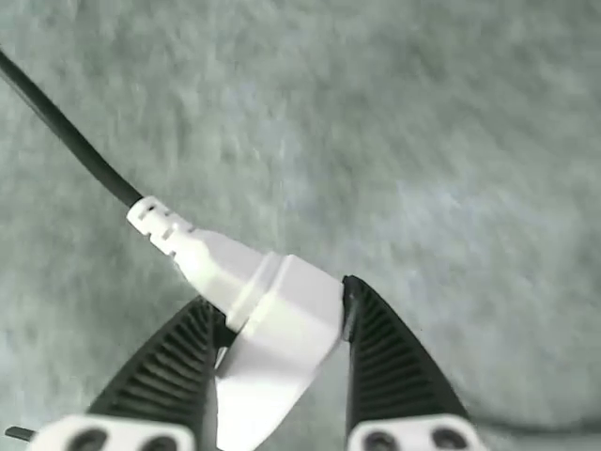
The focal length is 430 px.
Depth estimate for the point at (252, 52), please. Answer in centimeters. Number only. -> 16.4
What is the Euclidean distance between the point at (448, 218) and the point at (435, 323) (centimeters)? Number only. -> 5.0
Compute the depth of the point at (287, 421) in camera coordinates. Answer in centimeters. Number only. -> 21.9
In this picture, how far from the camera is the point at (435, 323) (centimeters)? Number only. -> 19.2
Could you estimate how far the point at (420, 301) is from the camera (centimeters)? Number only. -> 19.0
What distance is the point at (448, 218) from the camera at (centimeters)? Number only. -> 17.4
